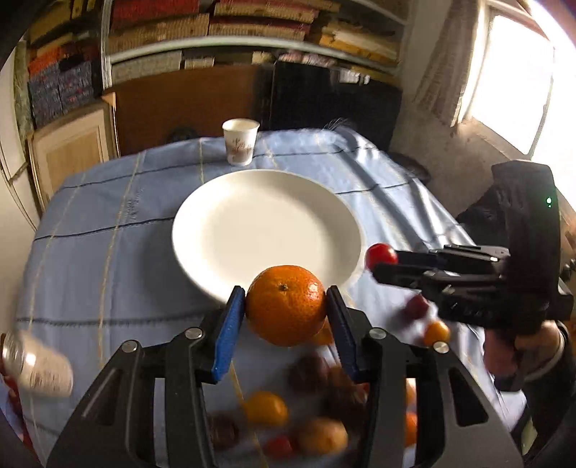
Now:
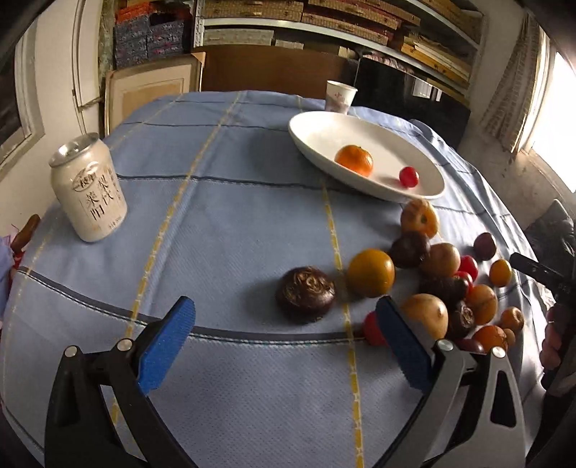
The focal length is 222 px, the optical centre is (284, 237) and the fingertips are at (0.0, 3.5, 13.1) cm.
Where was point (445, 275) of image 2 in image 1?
[346, 388]
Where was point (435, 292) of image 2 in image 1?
[333, 410]
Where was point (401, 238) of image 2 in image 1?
[297, 366]
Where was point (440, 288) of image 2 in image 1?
[339, 401]
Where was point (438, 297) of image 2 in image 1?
[334, 420]
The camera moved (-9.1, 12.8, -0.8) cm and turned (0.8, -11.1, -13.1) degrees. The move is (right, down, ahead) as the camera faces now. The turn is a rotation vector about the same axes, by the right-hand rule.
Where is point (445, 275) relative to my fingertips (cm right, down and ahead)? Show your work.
Same point in image 1: (346, 388)
Lens distortion: too large to triangulate
Depth by eye ≈ 16.3 cm
Right of the camera ≈ 14.8 cm
Down from the camera ≈ 3.5 cm
Offset = (right, down, depth) - fingertips = (14.8, 3.5, 16.3) - (0.0, 3.5, 13.1) = (14.8, 0.0, 3.2) cm
If I closed now, would that point be between the fingertips? no
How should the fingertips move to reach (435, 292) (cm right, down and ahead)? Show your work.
Same point in image 1: (333, 410)
Lens distortion: too large to triangulate
Depth by eye ≈ 15.0 cm
Right of the camera ≈ 12.5 cm
Down from the camera ≈ 4.6 cm
Offset = (right, down, depth) - fingertips = (12.5, 4.6, 15.0) - (0.0, 3.5, 13.1) = (12.5, 1.1, 1.9) cm
If I closed now, would that point be between the fingertips? no
